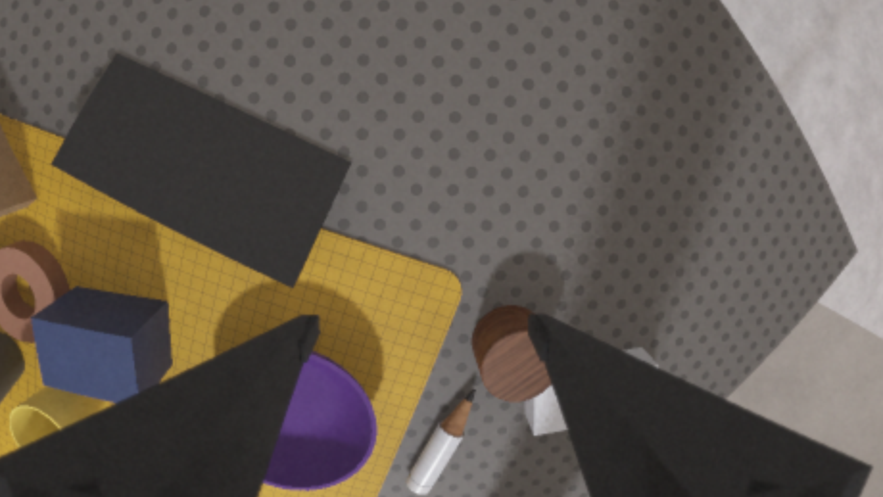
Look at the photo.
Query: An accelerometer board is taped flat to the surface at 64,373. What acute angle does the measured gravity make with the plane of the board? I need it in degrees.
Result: 90
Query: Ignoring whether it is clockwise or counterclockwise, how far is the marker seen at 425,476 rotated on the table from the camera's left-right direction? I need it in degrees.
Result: 65
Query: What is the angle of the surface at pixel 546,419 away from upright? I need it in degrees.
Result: 89
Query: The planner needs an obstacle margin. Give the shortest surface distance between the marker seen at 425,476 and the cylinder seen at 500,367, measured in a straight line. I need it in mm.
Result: 14
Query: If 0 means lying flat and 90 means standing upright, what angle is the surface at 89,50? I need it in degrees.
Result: 0
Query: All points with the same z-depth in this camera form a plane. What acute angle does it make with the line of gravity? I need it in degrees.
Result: 73
